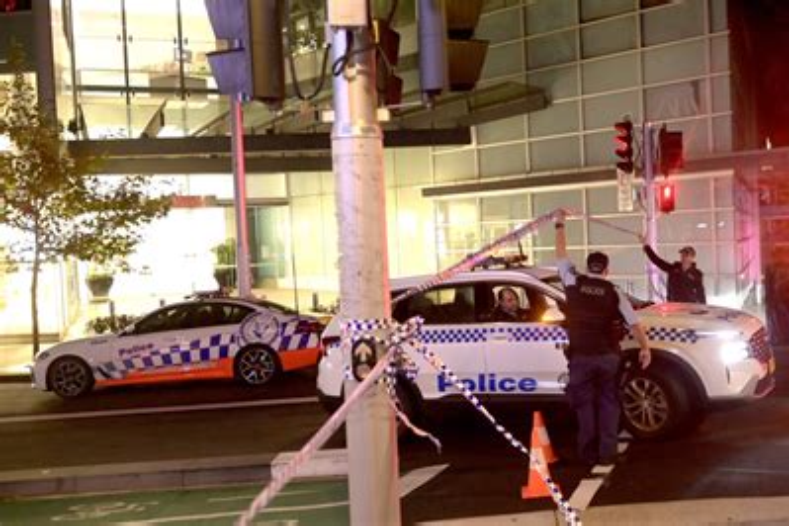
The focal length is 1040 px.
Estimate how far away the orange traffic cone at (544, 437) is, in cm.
761.3
